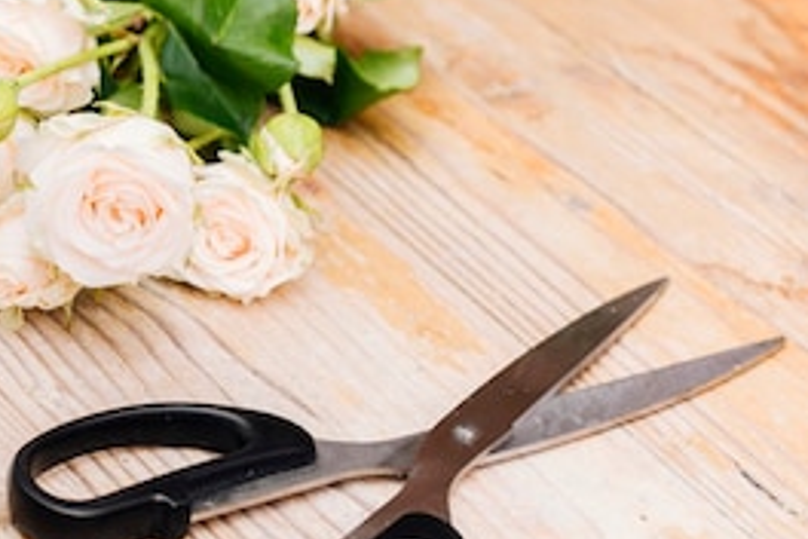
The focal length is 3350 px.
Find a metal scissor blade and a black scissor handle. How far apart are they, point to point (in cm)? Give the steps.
Metal scissor blade: pixel (625, 399), depth ≈ 78.1 cm
Black scissor handle: pixel (157, 494), depth ≈ 73.2 cm
Gap in the image plane ≈ 11.0 cm
Depth gap = 78.1 − 73.2 = 4.9 cm
Total distance = √(gap in the image plane² + depth gap²) = √(11.0² + 4.9²) = 12.0 cm
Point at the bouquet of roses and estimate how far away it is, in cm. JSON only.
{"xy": [99, 68], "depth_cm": 81.3}
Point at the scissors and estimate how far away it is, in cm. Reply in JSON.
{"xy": [316, 463], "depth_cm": 74.8}
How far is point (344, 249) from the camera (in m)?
0.829
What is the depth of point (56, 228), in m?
0.756
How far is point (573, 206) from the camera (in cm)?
85.1
